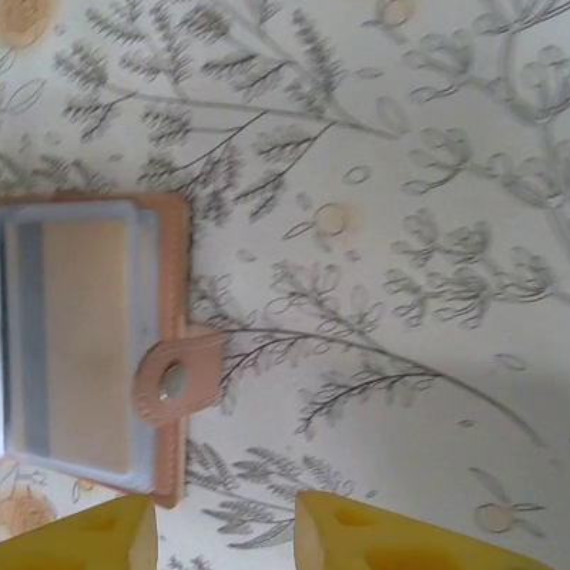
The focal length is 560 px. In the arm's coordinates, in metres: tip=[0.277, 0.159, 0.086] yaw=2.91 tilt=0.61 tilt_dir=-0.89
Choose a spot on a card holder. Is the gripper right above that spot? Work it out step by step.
Card holder: pixel (39, 344)
Where the gripper would land: (350, 411)
Error right in the picture ≈ -0.112 m
Error up in the picture ≈ 0.015 m
Picture right, in the arm's axes = (cos(yaw), sin(yaw)) = (cos(2.91), sin(2.91)) = (-0.973, 0.230)
Picture up, in the arm's axes = (-sin(yaw), cos(yaw)) = (-0.230, -0.973)
Move = error right × picture right + error up × picture up = -0.112 × (-0.973, 0.230) + 0.015 × (-0.230, -0.973) = (0.106, -0.040) m
New position = tip + move = (0.277, 0.159) + (0.106, -0.040) = (0.383, 0.119) m
Length of the move = √(0.106² + (-0.040)²) = 0.113 m
Lined up (within 0.02 m)? 0.113 ≥ 0.02, so no
